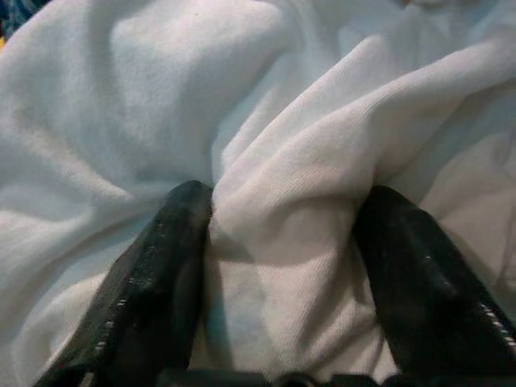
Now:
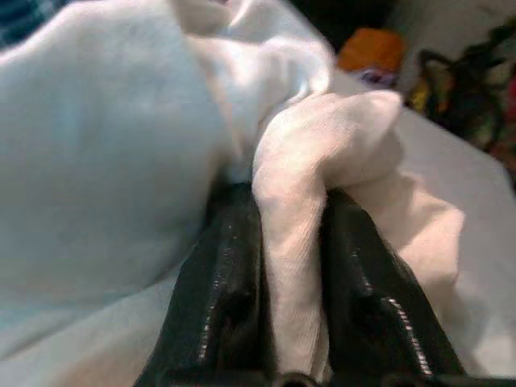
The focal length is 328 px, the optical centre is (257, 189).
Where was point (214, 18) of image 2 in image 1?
out of view
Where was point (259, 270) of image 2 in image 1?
on the gripper
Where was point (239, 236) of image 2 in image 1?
on the gripper
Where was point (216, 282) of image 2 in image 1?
on the gripper
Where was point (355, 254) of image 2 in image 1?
on the gripper
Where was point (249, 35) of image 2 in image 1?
out of view
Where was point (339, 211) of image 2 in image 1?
on the gripper
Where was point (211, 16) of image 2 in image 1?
out of view
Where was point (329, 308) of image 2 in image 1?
on the gripper
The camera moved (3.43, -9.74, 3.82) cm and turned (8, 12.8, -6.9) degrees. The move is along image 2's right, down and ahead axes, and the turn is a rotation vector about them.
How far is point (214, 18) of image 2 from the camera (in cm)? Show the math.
Match in image 1: out of view, so can't triangulate
Depth ≈ 10.3 cm
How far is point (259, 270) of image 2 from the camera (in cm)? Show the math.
Match in image 1: it moves with the camera, so can't triangulate
Depth ≈ 6.3 cm
